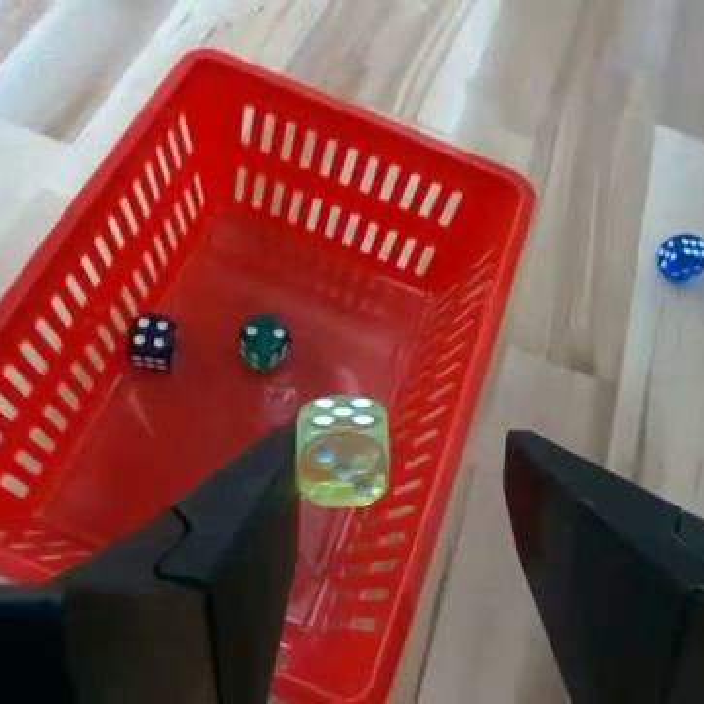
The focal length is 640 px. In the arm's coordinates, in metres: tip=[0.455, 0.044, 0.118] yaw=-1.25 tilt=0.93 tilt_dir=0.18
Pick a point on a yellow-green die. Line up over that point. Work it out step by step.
Yellow-green die: pixel (343, 448)
Where the gripper would land: (325, 589)
Error right in the image ≈ -0.013 m (as if seen from straight overhead; perspective puts the point's pixel right of the landing spot)
Error up in the image ≈ -0.002 m
Image right, in the arm's axes = (cos(yaw), sin(yaw)) = (cos(-1.25), sin(-1.25)) = (0.315, -0.949)
Image up, in the arm's axes = (-sin(yaw), cos(yaw)) = (0.949, 0.315)
Move = error right × image right + error up × image up = -0.013 × (0.315, -0.949) + (-0.002) × (0.949, 0.315) = (-0.006, 0.012) m
Goal = tip + move = (0.455, 0.044) + (-0.006, 0.012) = (0.449, 0.056) m
Distance to move = √((-0.006)² + 0.012²) = 0.013 m
Lined up before moving (within 0.02 m)? 0.013 < 0.02, so yes
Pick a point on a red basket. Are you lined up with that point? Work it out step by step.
Red basket: pixel (206, 311)
Where the gripper would land: (325, 589)
Error right in the image ≈ -0.045 m
Error up in the image ≈ 0.088 m
Image right, in the arm's axes = (cos(yaw), sin(yaw)) = (cos(-1.25), sin(-1.25)) = (0.315, -0.949)
Image up, in the arm's axes = (-sin(yaw), cos(yaw)) = (0.949, 0.315)
Move = error right × image right + error up × image up = -0.045 × (0.315, -0.949) + 0.088 × (0.949, 0.315) = (0.069, 0.070) m
Goal = tip + move = (0.455, 0.044) + (0.069, 0.070) = (0.524, 0.114) m
Distance to move = √(0.069² + 0.070²) = 0.098 m
Lined up (within 0.02 m)? 0.098 ≥ 0.02, so no
